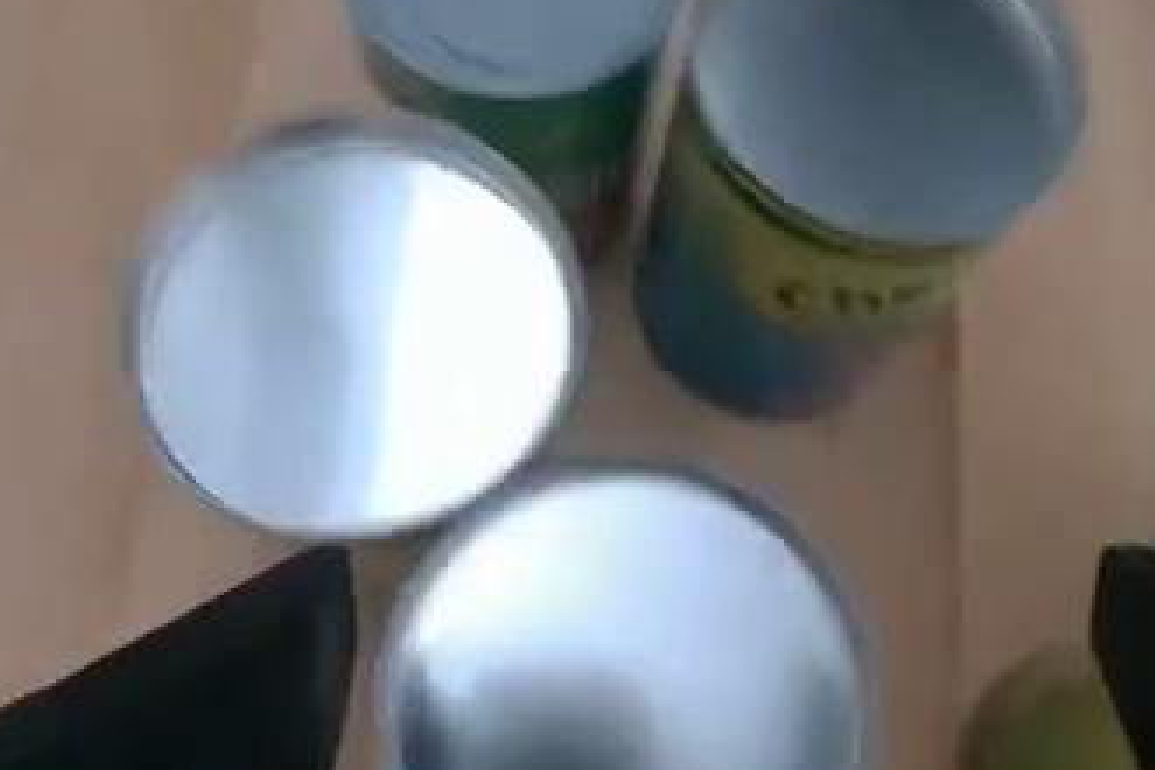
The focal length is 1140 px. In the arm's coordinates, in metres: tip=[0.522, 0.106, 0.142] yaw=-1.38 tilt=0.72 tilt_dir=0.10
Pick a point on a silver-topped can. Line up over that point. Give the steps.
Silver-topped can: pixel (628, 684)
Where the gripper would land: (687, 651)
Error right in the picture ≈ -0.008 m
Error up in the picture ≈ -0.005 m
Picture right, in the arm's axes = (cos(yaw), sin(yaw)) = (cos(-1.38), sin(-1.38)) = (0.190, -0.982)
Picture up, in the arm's axes = (-sin(yaw), cos(yaw)) = (0.982, 0.190)
Move = error right * picture right + error up * picture up = -0.008 * (0.190, -0.982) + (-0.005) * (0.982, 0.190) = (-0.006, 0.007) m
New position = tip + move = (0.522, 0.106) + (-0.006, 0.007) = (0.516, 0.113) m
Length of the move = sqrt((-0.006)^2 + 0.007^2) = 0.009 m
Lined up to begin with (within 0.02 m)? 0.009 < 0.02, so yes
